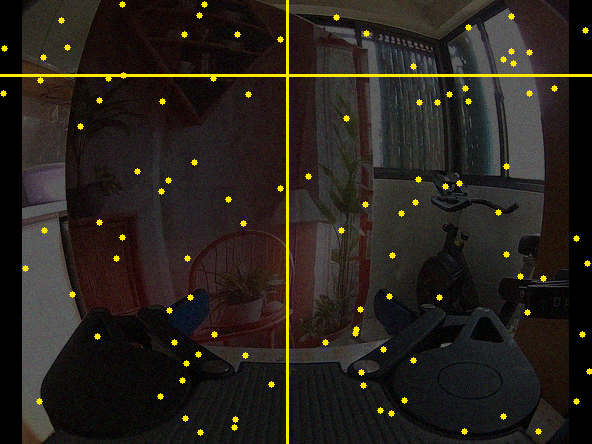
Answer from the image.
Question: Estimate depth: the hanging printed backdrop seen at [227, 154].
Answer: 74.5 centimeters

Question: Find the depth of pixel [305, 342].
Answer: 109.1 centimeters

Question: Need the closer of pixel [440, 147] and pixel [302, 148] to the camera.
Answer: pixel [302, 148]

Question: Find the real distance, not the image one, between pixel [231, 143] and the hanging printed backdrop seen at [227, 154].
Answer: 3.6 centimeters

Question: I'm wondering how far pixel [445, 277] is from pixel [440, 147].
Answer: 105.9 centimeters

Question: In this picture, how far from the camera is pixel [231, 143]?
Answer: 74.5 centimeters

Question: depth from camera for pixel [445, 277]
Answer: 126.6 centimeters

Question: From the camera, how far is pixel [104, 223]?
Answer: 55.0 centimeters

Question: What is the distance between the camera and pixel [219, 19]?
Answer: 62.0 centimeters

